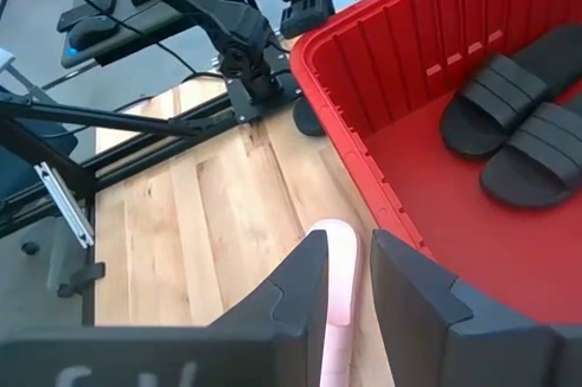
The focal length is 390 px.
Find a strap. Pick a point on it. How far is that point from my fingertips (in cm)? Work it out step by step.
Where the fingertips would meet: pixel (354, 242), depth ~ 10.9 cm
Strap: pixel (561, 140), depth ~ 42.4 cm
Ahead = object depth - fingertip depth = 42.4 - 10.9 = 31.5 cm
Right of the fingertips ~ 26.1 cm
Down from the fingertips ~ -5.9 cm
Distance = sqrt(ahead**2 + right**2 + down**2) = sqrt(31.5**2 + 26.1**2 + (-5.9)**2) = 41.3 cm
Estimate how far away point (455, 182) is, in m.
0.504
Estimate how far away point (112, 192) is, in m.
0.693
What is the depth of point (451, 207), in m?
0.489
